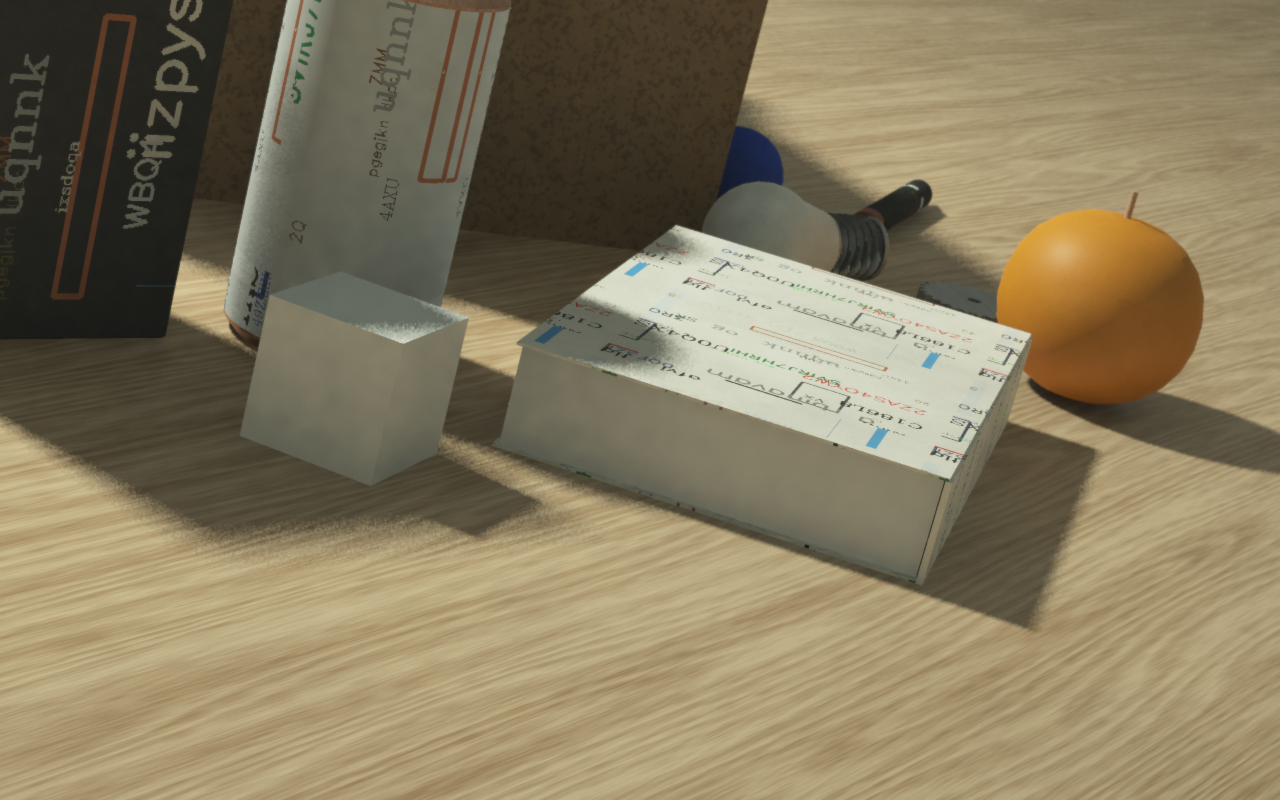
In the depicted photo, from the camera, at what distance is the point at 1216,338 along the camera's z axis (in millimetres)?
1172

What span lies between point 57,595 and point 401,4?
23.9 cm

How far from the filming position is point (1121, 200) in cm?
141.1

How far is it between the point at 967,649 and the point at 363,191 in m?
0.23

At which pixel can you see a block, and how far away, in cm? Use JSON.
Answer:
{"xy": [353, 376], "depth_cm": 75.3}

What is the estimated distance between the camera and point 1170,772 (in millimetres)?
704

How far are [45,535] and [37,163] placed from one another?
151 mm

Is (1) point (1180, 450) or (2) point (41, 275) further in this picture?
(1) point (1180, 450)

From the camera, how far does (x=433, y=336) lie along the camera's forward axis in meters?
0.76

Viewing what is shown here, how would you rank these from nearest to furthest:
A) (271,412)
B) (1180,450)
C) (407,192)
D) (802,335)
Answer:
(271,412), (407,192), (802,335), (1180,450)

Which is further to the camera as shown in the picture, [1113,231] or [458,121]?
[1113,231]

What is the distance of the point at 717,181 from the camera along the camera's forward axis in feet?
3.53

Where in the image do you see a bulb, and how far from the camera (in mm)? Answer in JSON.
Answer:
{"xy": [799, 230], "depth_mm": 1024}

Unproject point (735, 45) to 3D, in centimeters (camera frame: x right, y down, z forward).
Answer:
(3.7, -13.6, 105.7)

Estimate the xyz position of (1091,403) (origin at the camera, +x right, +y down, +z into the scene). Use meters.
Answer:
(0.166, 0.001, 1.014)

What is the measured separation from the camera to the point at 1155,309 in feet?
3.23

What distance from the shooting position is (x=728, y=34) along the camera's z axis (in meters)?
1.05

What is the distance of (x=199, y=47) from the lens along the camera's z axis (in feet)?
2.63

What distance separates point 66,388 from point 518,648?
17.4 centimetres
